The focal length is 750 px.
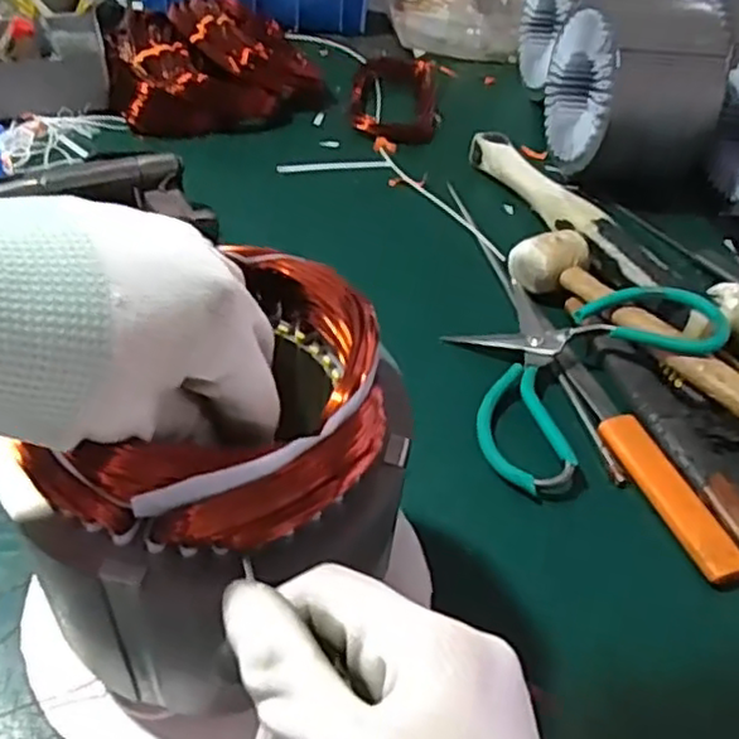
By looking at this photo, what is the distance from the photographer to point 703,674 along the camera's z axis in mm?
389

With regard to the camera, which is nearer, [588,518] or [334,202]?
[588,518]

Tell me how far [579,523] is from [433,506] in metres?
0.09

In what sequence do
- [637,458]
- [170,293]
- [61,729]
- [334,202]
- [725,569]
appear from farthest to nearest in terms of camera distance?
[334,202], [637,458], [725,569], [61,729], [170,293]

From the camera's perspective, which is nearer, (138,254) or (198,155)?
(138,254)

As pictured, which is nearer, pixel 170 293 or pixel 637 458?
pixel 170 293

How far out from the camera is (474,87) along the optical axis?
0.88 m

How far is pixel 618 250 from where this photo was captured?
0.57 metres

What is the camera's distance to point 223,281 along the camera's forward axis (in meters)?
0.22

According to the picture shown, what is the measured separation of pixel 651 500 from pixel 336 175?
0.42 m

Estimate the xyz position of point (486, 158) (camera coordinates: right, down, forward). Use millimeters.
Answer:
(112, -203, 721)

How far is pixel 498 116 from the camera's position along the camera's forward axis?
858mm

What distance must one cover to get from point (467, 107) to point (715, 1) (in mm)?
270

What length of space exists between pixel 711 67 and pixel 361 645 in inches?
24.14

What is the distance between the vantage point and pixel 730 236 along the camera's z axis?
0.72m

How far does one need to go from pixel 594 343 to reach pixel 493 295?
0.418 ft

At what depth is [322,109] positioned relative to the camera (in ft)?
2.65

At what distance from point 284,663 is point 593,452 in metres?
0.31

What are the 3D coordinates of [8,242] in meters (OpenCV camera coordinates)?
(-0.093, -0.033, 0.192)

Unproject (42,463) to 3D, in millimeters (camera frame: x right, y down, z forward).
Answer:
(-107, 31, 246)

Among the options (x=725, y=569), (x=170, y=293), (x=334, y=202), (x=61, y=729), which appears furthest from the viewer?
(x=334, y=202)

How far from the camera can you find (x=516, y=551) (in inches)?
16.66

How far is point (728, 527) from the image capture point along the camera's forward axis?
1.403 feet
